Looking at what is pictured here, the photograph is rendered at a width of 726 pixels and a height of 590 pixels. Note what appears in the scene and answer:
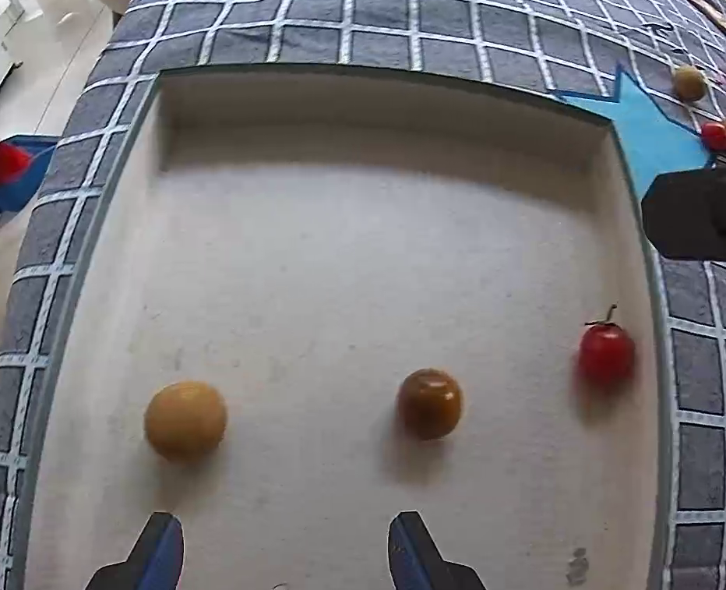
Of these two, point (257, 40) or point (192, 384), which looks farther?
point (257, 40)

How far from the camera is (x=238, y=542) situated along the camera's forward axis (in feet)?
0.469

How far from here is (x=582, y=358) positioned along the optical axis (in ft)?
0.568

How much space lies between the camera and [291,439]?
0.159m

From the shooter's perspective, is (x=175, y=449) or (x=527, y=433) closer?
(x=175, y=449)

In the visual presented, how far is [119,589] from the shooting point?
0.218 ft

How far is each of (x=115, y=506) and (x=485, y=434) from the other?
13.8 centimetres

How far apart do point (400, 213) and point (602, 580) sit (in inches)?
6.65

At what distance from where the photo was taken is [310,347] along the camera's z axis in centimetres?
17.4

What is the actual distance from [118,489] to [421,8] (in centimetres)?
31.1

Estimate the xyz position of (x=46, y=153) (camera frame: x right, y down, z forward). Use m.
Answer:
(-0.669, -0.354, 0.867)

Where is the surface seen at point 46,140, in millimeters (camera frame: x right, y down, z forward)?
(-711, -409, 919)

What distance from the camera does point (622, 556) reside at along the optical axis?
144 millimetres

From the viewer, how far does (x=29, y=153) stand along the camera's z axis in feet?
2.707

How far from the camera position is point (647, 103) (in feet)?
0.858

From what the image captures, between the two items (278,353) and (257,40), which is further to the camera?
(257,40)

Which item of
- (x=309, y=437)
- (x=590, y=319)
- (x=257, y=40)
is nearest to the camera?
(x=309, y=437)

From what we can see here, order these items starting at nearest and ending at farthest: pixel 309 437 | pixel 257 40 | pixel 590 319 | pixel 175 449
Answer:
1. pixel 175 449
2. pixel 309 437
3. pixel 590 319
4. pixel 257 40

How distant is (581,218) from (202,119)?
7.30 inches

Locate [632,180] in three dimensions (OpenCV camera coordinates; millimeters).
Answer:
(117, -55, 182)

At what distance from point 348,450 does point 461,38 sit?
0.821 ft

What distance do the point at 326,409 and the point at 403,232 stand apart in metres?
0.080

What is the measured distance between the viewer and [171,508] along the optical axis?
0.146 m
